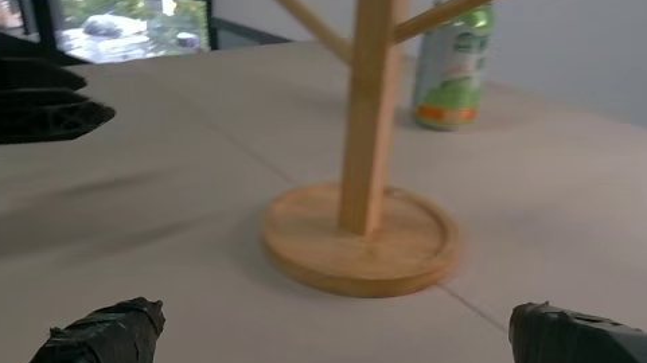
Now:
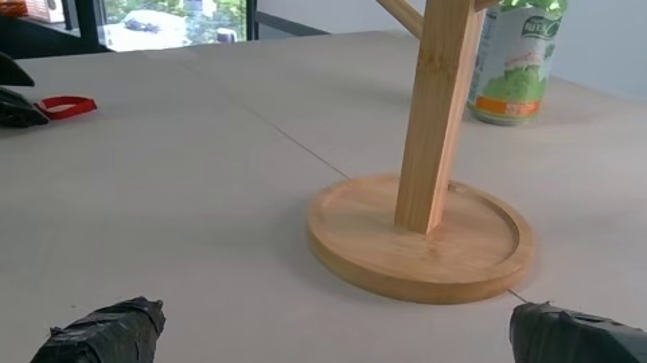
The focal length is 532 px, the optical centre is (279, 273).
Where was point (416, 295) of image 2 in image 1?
[356, 290]
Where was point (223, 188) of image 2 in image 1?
[184, 198]
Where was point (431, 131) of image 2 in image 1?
[363, 146]
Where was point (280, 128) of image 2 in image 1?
[237, 138]
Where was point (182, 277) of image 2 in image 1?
[148, 282]
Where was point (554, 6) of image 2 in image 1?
[482, 23]
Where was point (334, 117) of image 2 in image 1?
[287, 127]
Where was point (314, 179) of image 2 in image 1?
[267, 187]
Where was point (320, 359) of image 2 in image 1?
[272, 349]
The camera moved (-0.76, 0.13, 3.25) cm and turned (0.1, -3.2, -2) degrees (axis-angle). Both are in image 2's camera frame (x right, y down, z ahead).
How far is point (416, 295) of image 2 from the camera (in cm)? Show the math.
Same point in image 1: (356, 290)
Lens distortion: small
With the camera's turn undone = (356, 290) rotated by (-0.1, 3.2, 2) degrees = (386, 294)
Parallax in x = 386 - 416 = -30 px
Pixels from centre = 386 - 279 = 107 px
Depth = (focal length × move right - pixels from centre × move ahead) / parallax = (532 × (-0.76) - 107 × 3.25) / (-30) = (-404.32 - 347.75) / (-30) = -752.07 / (-30) = 25.1 cm
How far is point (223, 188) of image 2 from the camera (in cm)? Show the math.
Same point in image 1: (184, 198)
Lens distortion: small
With the camera's turn undone = (184, 198) rotated by (-0.1, 3.2, 2) degrees = (217, 197)
Parallax in y = 197 - 188 = 9 px, too small to triangulate
Estimated depth ≈ 34.8 cm
